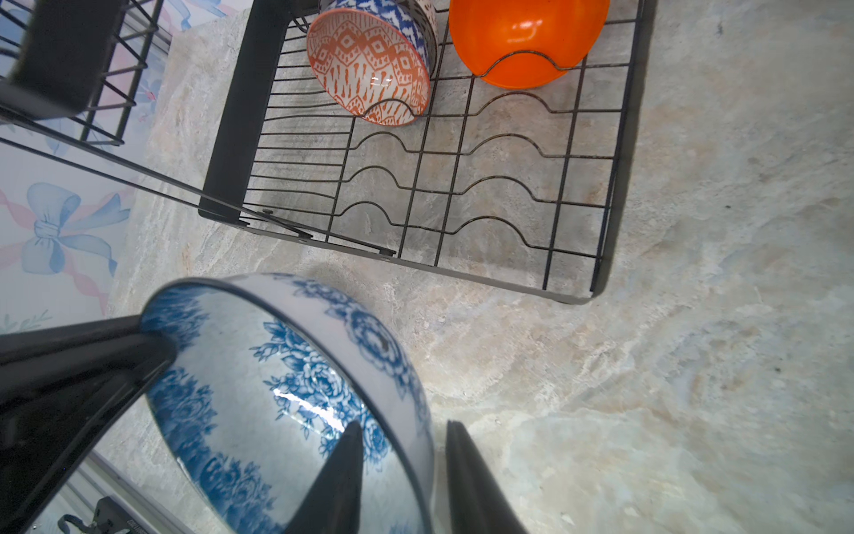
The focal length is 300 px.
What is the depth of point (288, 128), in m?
0.407
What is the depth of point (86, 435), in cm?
10.3
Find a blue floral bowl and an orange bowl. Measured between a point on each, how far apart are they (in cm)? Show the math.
Blue floral bowl: at (289, 366), depth ≈ 13.8 cm
Orange bowl: at (496, 28), depth ≈ 25.4 cm
Gap across the image ≈ 26.6 cm
Depth gap = 25.4 - 13.8 = 11.6 cm
Straight-line distance = sqrt(gap across the image^2 + depth gap^2) = sqrt(26.6^2 + 11.6^2) = 29.0 cm
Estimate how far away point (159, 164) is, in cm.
53.0
